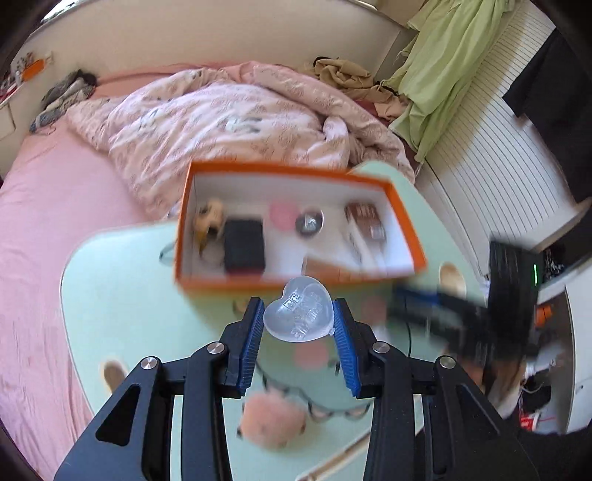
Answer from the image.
Input: Camera distance of the surface at <428, 271>? (in cm)
Output: 31.0
Input: Which sits in front relative to the camera, the surface at <333, 342> or the surface at <334, 156>?
Output: surface at <333, 342>
Input: How far is the surface at <476, 253> from where the picture was taken? (in cm)
Output: 61.4
Input: Say whether the surface at <281, 397> sits closer to the lens than the surface at <315, 236> does.
Output: yes
Input: I'd like to know the distance between the surface at <476, 253> and the surface at <239, 59>. (in cm)
Output: 134.0
Input: Tell me the distance from the camera to the surface at <239, 59>. (in cm)
Output: 82.0
Input: Determine the distance from the surface at <334, 156> to the surface at <315, 236>. (in cm)
Output: 18.5
